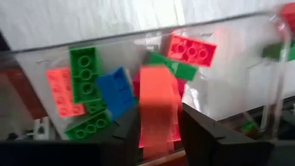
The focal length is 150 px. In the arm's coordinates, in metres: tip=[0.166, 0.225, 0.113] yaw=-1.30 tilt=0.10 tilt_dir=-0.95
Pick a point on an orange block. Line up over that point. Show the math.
Orange block: at (156, 108)
Going straight down, the gripper lands at: (162, 108)
Gap right in the image: about -0.006 m
Gap up in the image: about 0.009 m
Image right, in the arm's axes = (cos(yaw), sin(yaw)) = (cos(-1.30), sin(-1.30)) = (0.267, -0.964)
Image up, in the arm's axes = (-sin(yaw), cos(yaw)) = (0.964, 0.267)
Move = gap right * image right + gap up * image up = -0.006 * (0.267, -0.964) + 0.009 * (0.964, 0.267) = (0.007, 0.008) m
Goal = tip + move = (0.166, 0.225) + (0.007, 0.008) = (0.173, 0.233) m
Length of the move = sqrt(0.007^2 + 0.008^2) = 0.011 m
Lined up before moving (within 0.02 m)? 0.011 < 0.02, so yes
